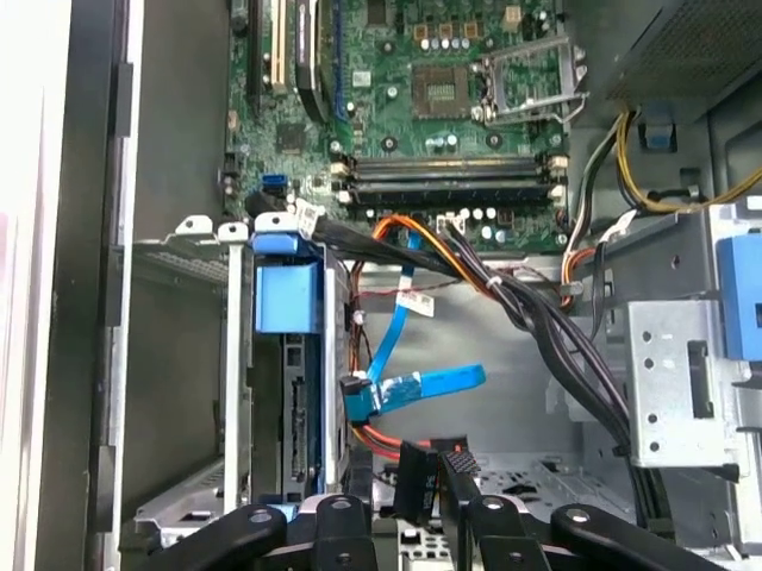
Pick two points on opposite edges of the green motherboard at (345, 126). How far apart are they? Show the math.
True span ≈ 24.1 cm
Edge pixels: (228, 126), (562, 126)
Span in pixels = 562 - 228 = 334 px
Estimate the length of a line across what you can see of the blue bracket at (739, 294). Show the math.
True span ≈ 4.5 cm
Edge pixels: (739, 236), (739, 359)
Span in pixels = 359 - 236 = 123 px
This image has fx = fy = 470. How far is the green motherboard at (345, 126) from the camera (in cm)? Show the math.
Depth = focal length × true span / span in pixels = 470 × 24.1 / 334 = 33.9 cm
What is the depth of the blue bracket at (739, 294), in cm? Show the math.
Depth = focal length × true span / span in pixels = 470 × 4.5 / 123 = 17.2 cm
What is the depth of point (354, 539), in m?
0.096
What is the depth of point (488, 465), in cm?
32.3
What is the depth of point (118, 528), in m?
0.172
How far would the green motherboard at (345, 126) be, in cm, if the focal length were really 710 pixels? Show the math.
Depth = focal length × true span / span in pixels = 710 × 24.1 / 334 = 51.2 cm
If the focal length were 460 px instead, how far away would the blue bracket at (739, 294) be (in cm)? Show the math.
Depth = focal length × true span / span in pixels = 460 × 4.5 / 123 = 16.8 cm
